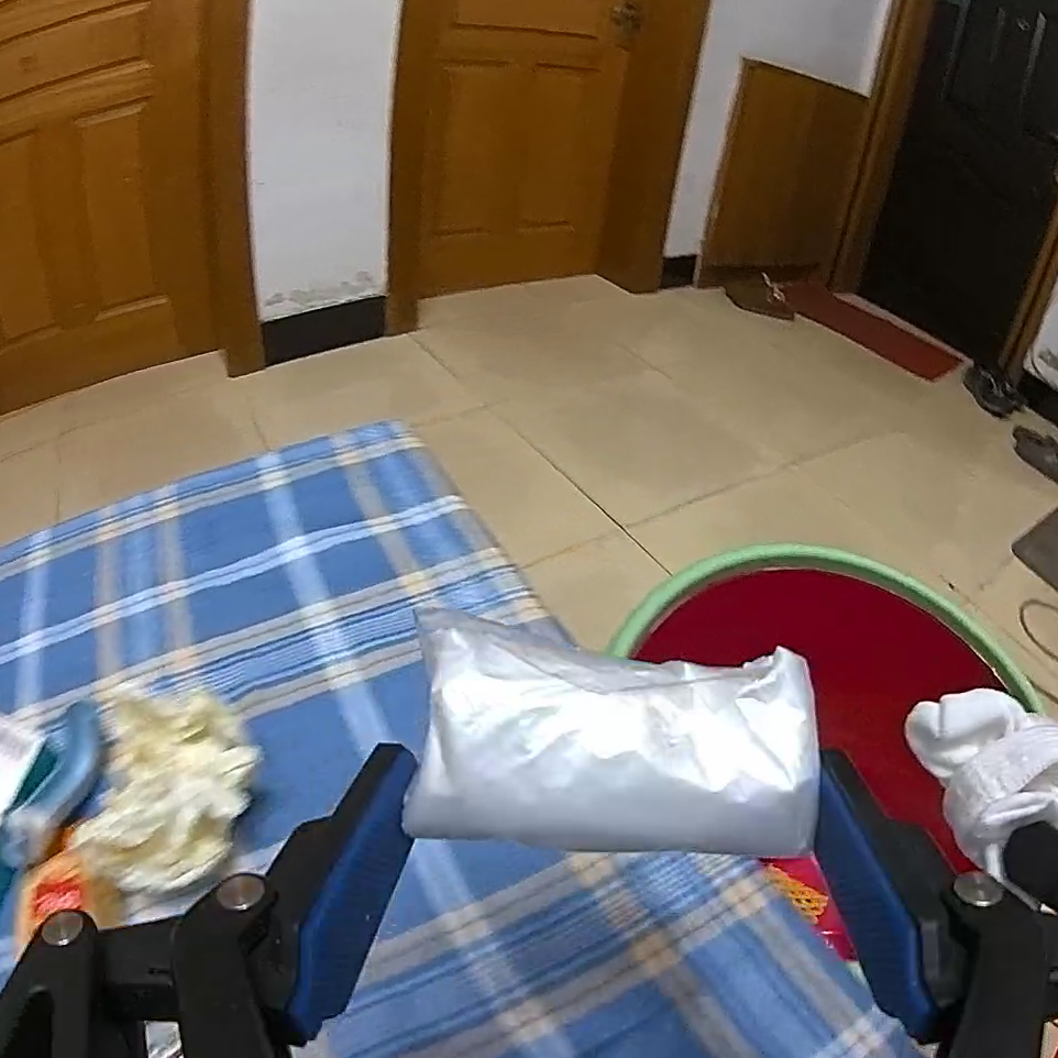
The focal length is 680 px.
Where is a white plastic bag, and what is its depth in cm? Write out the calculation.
Position in the image: (616, 756)
Opposite edges: (429, 724), (818, 762)
Size in the image = √((818 - 429)² + (762 - 724)²) = 391 px
Real size ≈ 6.3 cm
Depth = focal length × real size / size in the image = 680 × 6.3 / 391 = 11.0 cm
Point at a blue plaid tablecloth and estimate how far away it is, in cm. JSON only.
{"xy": [517, 1042], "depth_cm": 16.9}
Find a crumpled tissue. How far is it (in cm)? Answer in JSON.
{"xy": [171, 800], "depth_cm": 17.2}
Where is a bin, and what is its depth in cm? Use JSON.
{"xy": [682, 580], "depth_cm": 35.1}
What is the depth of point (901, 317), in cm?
256.3
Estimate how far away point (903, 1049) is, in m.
0.174
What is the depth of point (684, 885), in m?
0.216
